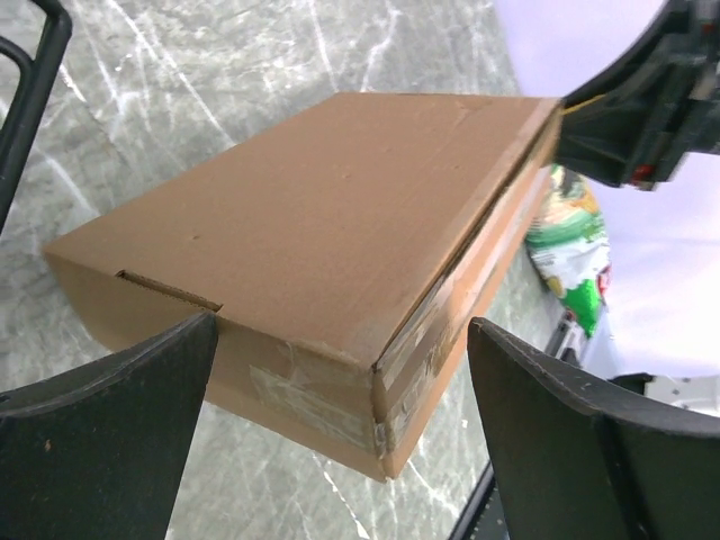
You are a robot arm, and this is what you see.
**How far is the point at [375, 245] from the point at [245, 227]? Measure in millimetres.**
Around 60 millimetres, point to point.

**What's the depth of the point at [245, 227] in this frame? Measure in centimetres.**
Around 19.1 centimetres.

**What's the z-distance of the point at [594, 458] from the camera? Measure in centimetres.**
Close to 6.9 centimetres.

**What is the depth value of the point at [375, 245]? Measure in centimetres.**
It's 16.9 centimetres away.

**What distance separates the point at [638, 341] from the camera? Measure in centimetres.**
Approximately 86.2 centimetres.

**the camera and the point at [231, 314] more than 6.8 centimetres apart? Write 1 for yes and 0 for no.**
1

